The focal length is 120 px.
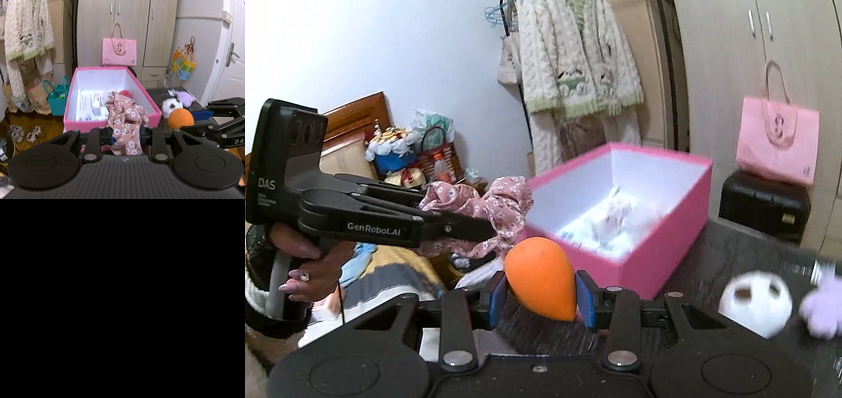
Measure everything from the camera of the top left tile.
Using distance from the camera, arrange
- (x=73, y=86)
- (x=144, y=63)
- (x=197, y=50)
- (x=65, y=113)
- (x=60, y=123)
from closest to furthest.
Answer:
(x=65, y=113), (x=73, y=86), (x=197, y=50), (x=60, y=123), (x=144, y=63)

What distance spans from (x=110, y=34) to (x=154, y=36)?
0.46 metres

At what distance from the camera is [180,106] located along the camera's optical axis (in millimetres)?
374

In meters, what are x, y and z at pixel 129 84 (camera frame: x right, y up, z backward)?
(0.026, 0.054, -0.444)

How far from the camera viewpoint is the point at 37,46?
0.74 meters

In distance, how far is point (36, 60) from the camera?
0.92 m

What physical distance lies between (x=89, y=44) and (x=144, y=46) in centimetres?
56.0

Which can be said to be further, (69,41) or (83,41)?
(69,41)

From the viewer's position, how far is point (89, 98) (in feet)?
1.50

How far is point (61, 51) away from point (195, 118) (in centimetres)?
128.9

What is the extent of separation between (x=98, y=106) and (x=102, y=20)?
935 mm

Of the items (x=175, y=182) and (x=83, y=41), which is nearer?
(x=175, y=182)

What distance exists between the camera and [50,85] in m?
1.04

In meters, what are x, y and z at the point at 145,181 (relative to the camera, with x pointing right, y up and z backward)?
(0.010, -0.037, -0.044)

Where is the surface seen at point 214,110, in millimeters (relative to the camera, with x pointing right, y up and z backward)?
(165, -22, -172)

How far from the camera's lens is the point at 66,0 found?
0.83 metres

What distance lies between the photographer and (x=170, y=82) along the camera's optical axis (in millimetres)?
1385

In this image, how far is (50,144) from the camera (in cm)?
6.8

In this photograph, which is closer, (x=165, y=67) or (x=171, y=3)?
(x=171, y=3)

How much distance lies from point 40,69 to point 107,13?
856 millimetres

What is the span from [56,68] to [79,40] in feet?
1.42

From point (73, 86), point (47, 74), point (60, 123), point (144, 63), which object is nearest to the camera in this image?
point (73, 86)

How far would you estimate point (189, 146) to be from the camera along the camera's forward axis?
2.60 inches
